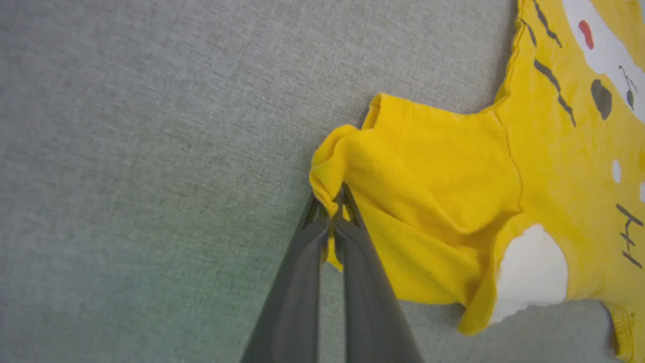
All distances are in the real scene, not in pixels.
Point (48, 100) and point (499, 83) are 0.223 meters apart.
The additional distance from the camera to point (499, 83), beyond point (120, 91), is 0.064 meters.
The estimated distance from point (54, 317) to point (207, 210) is 0.072 meters.
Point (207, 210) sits 0.099 meters from the camera.
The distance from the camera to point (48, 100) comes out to 0.083 meters.
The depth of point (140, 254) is 0.094 meters.
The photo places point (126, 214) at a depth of 0.091 meters.
